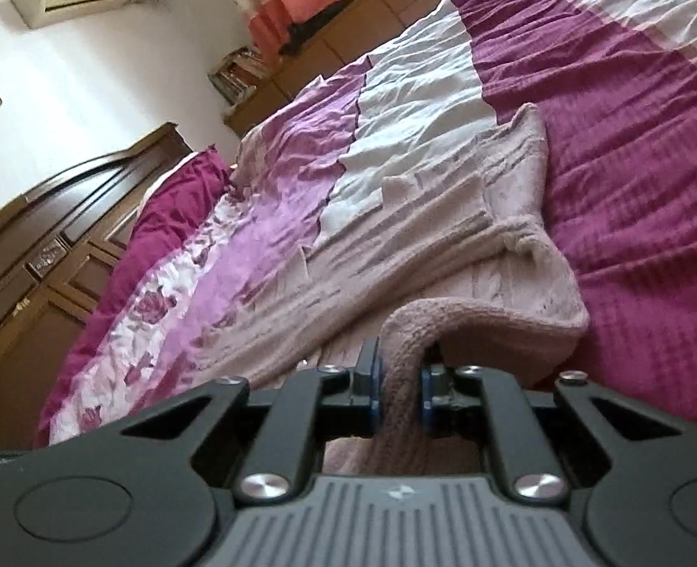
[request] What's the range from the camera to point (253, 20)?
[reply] Approximately 242.4 centimeters.
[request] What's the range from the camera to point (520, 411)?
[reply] Approximately 7.9 centimeters.
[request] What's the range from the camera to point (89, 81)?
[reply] Approximately 188.8 centimeters.
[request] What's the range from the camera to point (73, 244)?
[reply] Approximately 150.7 centimeters.
